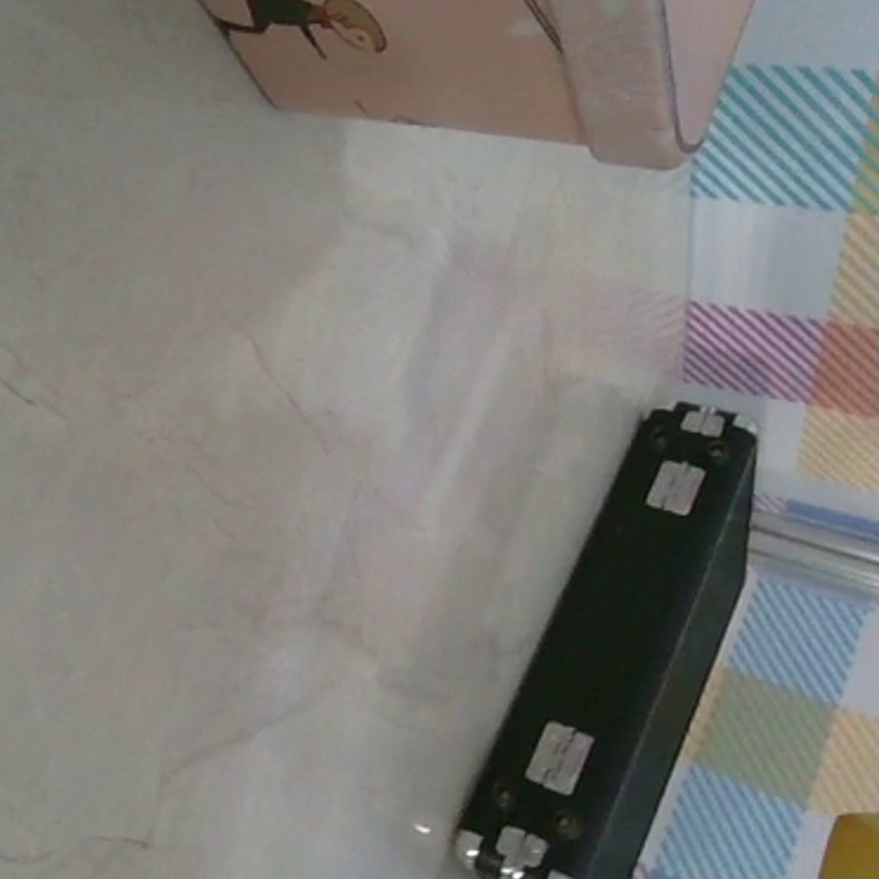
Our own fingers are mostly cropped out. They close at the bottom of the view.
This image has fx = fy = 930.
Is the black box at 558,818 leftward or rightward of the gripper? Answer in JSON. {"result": "right"}
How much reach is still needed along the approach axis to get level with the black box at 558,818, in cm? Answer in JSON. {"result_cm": 26.8}
